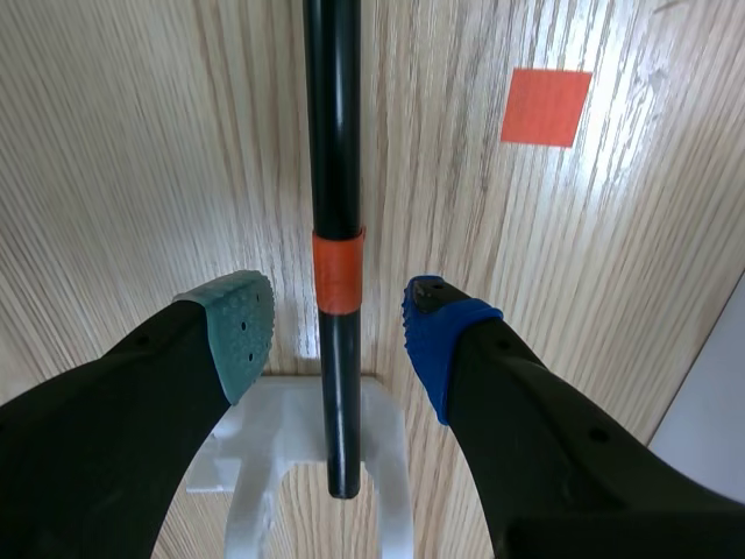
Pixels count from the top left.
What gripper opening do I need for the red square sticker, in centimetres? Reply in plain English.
Just about 2 cm.
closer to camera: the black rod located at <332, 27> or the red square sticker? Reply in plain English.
Closer: the black rod
